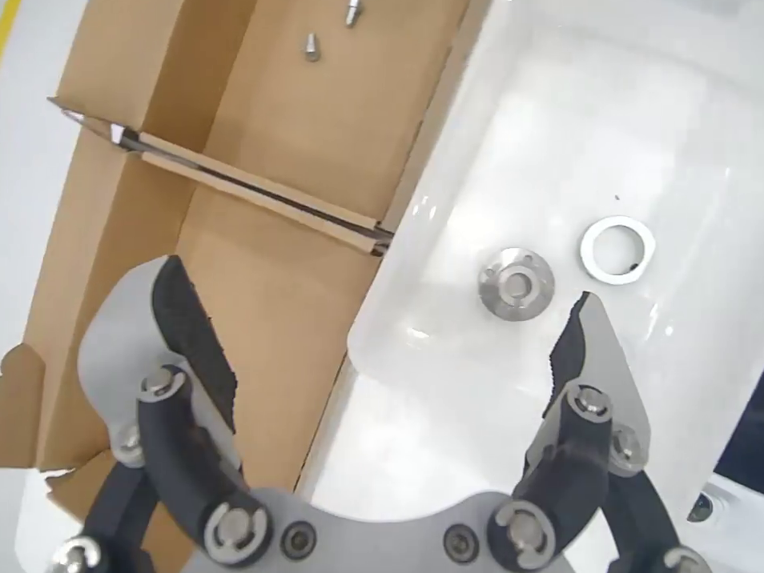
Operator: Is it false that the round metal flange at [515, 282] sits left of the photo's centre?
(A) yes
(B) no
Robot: (A)
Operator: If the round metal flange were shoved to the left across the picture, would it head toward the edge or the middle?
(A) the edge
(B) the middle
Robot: (B)
